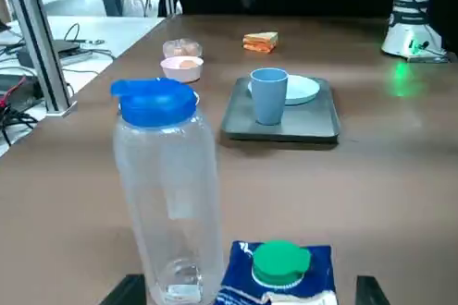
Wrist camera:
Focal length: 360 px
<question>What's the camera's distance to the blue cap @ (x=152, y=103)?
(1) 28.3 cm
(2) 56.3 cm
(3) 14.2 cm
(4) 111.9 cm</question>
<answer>(1) 28.3 cm</answer>
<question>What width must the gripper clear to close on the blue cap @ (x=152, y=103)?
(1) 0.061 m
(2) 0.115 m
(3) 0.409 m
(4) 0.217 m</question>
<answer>(1) 0.061 m</answer>
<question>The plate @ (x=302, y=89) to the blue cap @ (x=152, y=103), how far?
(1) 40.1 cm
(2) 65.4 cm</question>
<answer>(2) 65.4 cm</answer>
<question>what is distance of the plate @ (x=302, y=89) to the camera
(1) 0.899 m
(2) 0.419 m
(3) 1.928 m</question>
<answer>(1) 0.899 m</answer>
